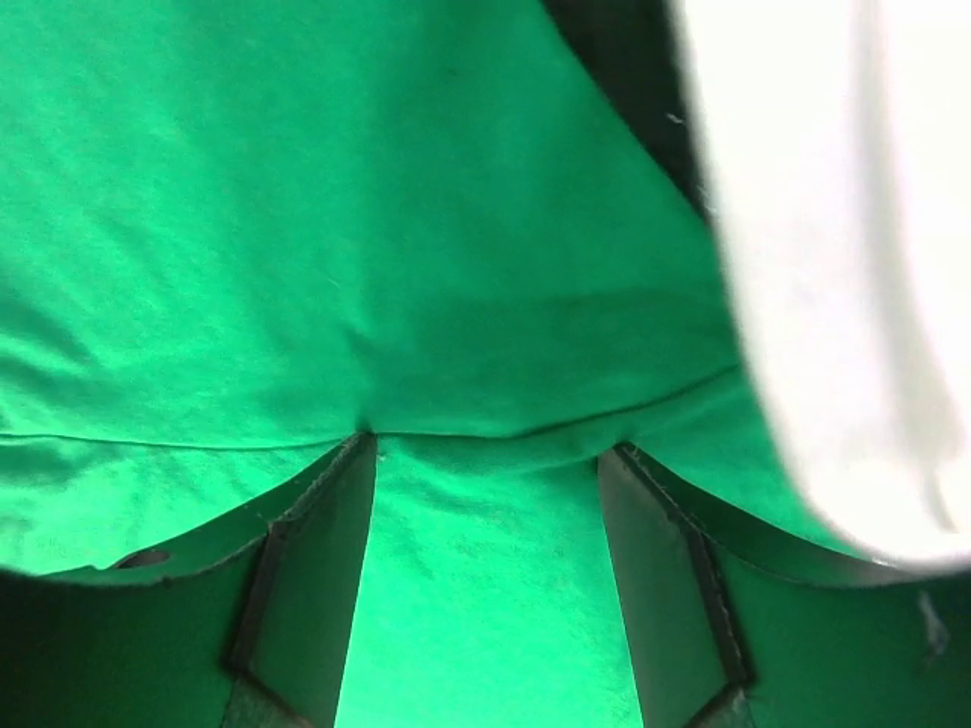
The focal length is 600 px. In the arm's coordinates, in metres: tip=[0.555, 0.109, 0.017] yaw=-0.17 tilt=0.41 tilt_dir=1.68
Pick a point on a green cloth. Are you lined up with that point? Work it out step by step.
Green cloth: pixel (298, 223)
Going straight down, the gripper lands at: (484, 447)
Error right in the picture ≈ -0.040 m
Error up in the picture ≈ 0.055 m
Picture right, in the arm's axes = (cos(yaw), sin(yaw)) = (cos(-0.17), sin(-0.17)) = (0.986, -0.169)
Picture up, in the arm's axes = (-sin(yaw), cos(yaw)) = (0.169, 0.986)
Move = error right × picture right + error up × picture up = -0.040 × (0.986, -0.169) + 0.055 × (0.169, 0.986) = (-0.030, 0.061) m
Goal = tip + move = (0.555, 0.109) + (-0.030, 0.061) = (0.525, 0.170) m
Length of the move = √((-0.030)² + 0.061²) = 0.068 m
Lined up (within 0.02 m)? 0.068 ≥ 0.02, so no
